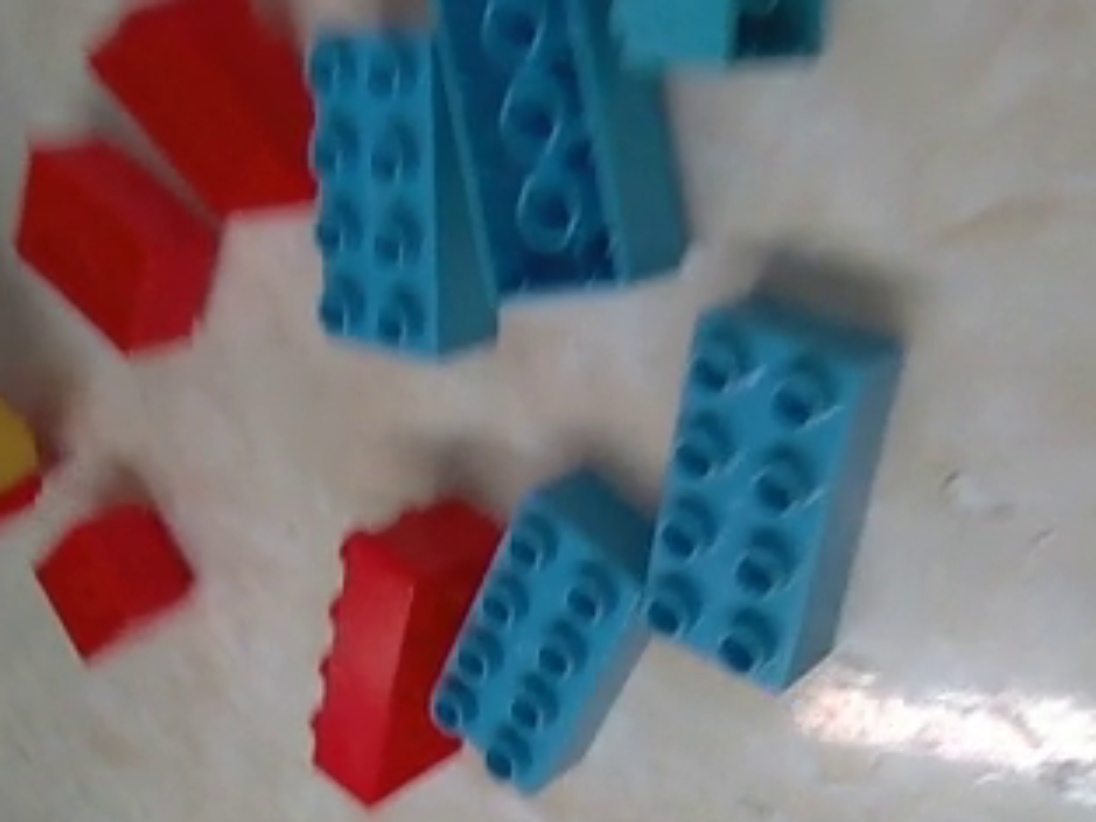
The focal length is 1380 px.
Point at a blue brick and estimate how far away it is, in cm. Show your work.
Pixel: (548, 648)
Edge pixels: (480, 593), (627, 666)
Size in pixels = √((627 - 480)² + (666 - 593)²) = 164 px
Physical size ≈ 3.3 cm
Depth = focal length · physical size / size in pixels = 1380 · 3.3 / 164 = 27.8 cm
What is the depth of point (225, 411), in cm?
34.7
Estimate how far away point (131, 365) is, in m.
0.366
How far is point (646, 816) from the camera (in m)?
0.300
